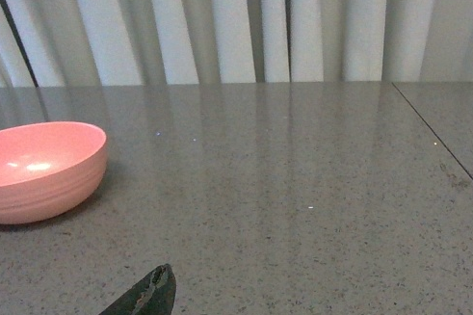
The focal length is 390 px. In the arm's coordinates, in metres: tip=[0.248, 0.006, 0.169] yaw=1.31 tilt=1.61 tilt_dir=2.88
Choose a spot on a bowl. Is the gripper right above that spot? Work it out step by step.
Bowl: pixel (27, 167)
Where the gripper would land: below the image
Offset right in the image ≈ -0.269 m
Offset up in the image ≈ 0.265 m
Image right, in the arm's axes = (cos(yaw), sin(yaw)) = (cos(1.31), sin(1.31)) = (0.258, 0.966)
Image up, in the arm's axes = (-sin(yaw), cos(yaw)) = (-0.966, 0.258)
Move = offset right · image right + offset up · image up = -0.269 · (0.258, 0.966) + 0.265 · (-0.966, 0.258) = (-0.325, -0.191) m
New position = tip + move = (0.248, 0.006) + (-0.325, -0.191) = (-0.077, -0.185) m
Distance to move = √((-0.325)² + (-0.191)²) = 0.377 m
Lined up (within 0.02 m)? 0.377 ≥ 0.02, so no
